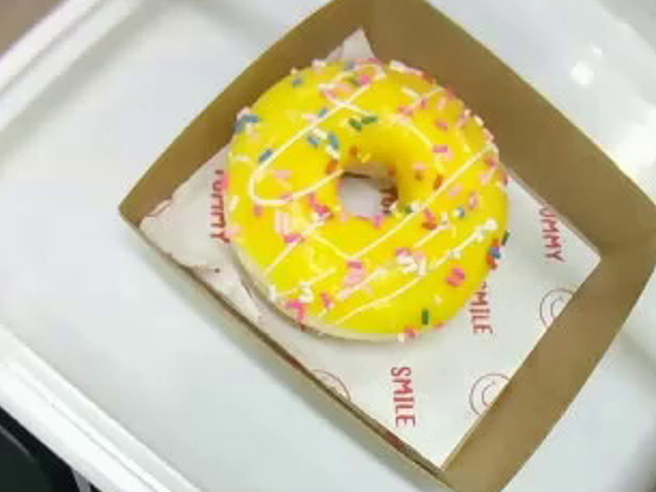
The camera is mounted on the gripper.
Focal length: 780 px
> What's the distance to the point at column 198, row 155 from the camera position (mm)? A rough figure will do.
249 mm.
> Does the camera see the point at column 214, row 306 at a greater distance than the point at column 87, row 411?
Yes.
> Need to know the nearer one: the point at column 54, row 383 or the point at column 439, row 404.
The point at column 54, row 383.
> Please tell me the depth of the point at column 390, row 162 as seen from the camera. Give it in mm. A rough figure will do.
247 mm.
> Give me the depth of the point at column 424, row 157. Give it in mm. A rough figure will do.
243 mm.
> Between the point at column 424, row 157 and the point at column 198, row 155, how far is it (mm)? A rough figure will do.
72 mm.
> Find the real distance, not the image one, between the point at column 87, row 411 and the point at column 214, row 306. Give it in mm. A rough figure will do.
57 mm.
